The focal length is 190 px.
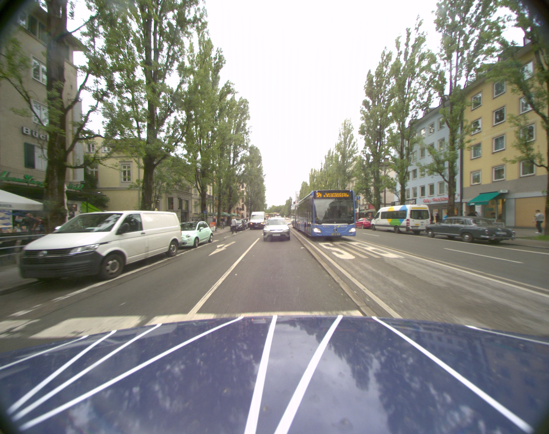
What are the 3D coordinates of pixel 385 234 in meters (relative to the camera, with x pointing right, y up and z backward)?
(10.03, -1.39, -17.60)

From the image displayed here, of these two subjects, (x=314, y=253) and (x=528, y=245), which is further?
(x=528, y=245)

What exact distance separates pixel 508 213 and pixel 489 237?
45.2ft

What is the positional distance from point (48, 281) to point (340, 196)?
11.5 m

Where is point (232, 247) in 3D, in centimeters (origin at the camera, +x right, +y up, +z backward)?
(-251, -165, -1130)

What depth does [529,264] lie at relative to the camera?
6.54m

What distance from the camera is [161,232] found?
7521 millimetres

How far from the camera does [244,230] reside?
1004 inches

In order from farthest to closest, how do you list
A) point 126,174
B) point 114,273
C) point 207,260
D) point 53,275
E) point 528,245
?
1. point 126,174
2. point 528,245
3. point 207,260
4. point 114,273
5. point 53,275

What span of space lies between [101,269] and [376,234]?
1872cm

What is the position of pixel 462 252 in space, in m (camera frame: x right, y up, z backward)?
(8.55, -1.50, -8.80)

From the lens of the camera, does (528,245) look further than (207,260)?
Yes

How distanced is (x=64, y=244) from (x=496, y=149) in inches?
1291

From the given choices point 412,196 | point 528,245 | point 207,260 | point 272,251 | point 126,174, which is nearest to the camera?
point 207,260

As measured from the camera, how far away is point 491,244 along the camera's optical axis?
36.8ft

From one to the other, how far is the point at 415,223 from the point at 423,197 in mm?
18000

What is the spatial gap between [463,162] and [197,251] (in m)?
30.7

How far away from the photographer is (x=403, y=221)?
54.7 ft

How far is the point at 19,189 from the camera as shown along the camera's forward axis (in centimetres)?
1174

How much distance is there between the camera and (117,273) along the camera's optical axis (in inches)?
213

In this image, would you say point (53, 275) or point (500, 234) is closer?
point (53, 275)

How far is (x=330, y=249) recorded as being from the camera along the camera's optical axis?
8.91 metres

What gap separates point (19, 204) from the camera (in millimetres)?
8042
